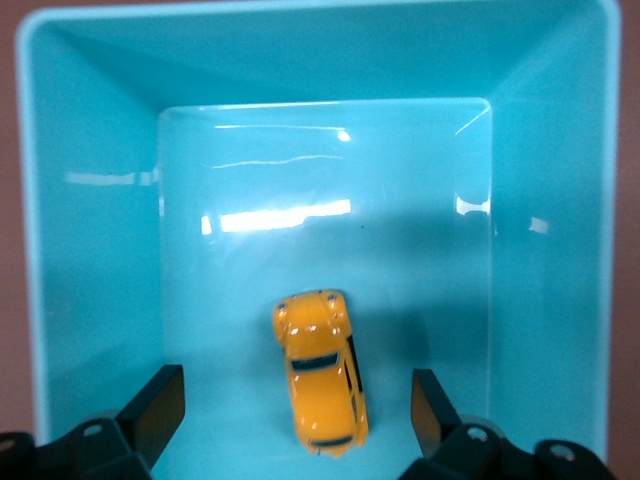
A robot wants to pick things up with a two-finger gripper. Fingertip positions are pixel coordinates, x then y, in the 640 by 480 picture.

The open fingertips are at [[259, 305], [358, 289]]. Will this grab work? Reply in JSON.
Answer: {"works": false, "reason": "off_balance"}

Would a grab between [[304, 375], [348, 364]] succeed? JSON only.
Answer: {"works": false, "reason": "too_narrow"}

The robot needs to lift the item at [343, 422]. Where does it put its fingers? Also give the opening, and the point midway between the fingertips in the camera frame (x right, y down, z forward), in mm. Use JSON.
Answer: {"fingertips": [[277, 380], [375, 359]], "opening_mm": 66, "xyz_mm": [2, 82, 252]}

